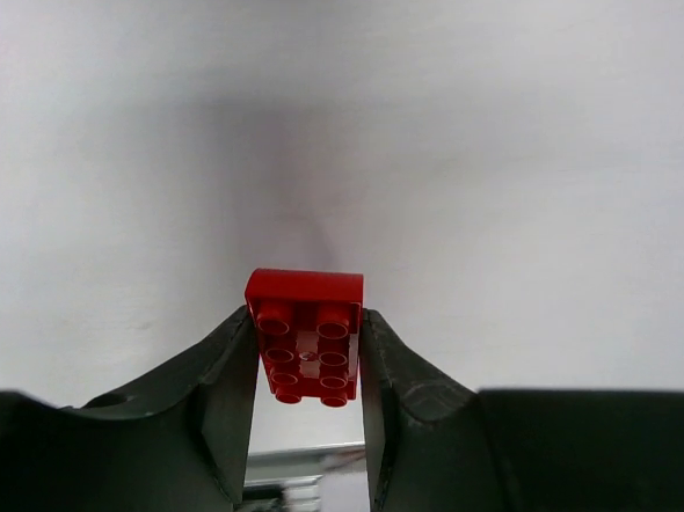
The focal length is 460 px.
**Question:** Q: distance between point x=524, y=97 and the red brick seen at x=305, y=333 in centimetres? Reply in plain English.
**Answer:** 9.9 cm

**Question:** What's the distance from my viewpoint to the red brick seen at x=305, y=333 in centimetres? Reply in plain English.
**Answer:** Roughly 13.6 cm.

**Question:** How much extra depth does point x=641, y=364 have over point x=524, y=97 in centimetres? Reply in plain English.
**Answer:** 11.6 cm.

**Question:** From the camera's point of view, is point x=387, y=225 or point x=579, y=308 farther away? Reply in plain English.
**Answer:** Point x=579, y=308, I'd say.

